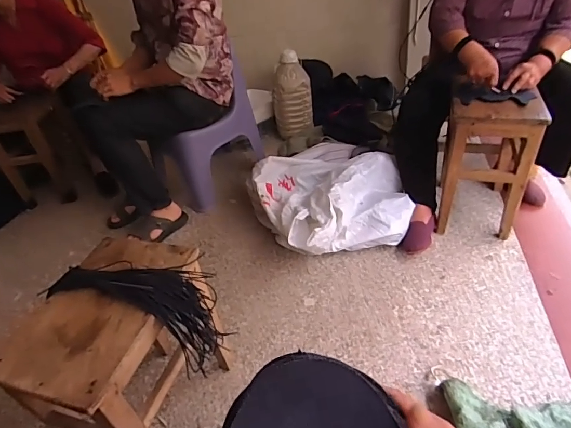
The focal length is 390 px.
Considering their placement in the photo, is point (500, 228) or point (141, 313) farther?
point (500, 228)

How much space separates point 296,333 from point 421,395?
1.124ft

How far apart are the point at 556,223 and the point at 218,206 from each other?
124.6 centimetres

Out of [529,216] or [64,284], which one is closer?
[64,284]

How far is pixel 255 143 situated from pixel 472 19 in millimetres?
897

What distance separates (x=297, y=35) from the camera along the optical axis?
2.42 metres

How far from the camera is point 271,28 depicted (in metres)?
2.48

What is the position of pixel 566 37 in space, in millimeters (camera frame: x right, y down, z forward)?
(870, -549, 1207)

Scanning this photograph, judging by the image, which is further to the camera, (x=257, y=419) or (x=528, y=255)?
(x=528, y=255)

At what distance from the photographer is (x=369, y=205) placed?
1296 millimetres

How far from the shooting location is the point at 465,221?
137.2 cm

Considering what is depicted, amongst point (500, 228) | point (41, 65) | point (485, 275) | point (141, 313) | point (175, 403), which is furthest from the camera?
point (41, 65)

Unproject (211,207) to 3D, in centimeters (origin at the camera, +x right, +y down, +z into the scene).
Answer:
(-29.4, -2.6, 155.2)

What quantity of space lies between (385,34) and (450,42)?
0.93 m

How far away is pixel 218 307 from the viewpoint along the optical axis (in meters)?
1.16

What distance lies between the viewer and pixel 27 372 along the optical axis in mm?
601

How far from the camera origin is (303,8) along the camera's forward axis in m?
2.31

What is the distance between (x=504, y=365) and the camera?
948mm

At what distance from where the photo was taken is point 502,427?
0.81 m

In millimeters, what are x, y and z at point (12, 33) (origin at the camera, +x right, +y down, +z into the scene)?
(-1176, -777, 1676)

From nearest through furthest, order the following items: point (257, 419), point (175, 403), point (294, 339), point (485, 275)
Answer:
point (257, 419), point (175, 403), point (294, 339), point (485, 275)

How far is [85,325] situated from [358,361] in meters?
0.64

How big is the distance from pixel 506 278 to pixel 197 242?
1034 millimetres
